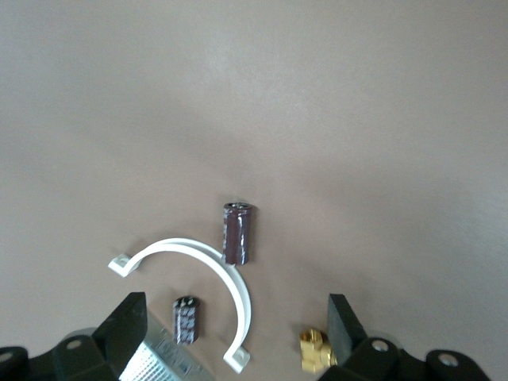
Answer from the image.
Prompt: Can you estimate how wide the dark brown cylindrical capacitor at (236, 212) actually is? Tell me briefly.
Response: The dark brown cylindrical capacitor at (236, 212) measures 2.6 cm across.

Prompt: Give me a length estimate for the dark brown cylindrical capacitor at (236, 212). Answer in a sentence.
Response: At its longest, the dark brown cylindrical capacitor at (236, 212) measures roughly 6.4 cm.

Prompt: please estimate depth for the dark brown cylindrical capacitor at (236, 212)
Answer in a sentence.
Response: Seen from the camera, the dark brown cylindrical capacitor at (236, 212) lies at a depth of 31.1 cm.

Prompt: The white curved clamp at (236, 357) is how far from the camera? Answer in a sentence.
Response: The depth at the white curved clamp at (236, 357) is 34.8 cm.

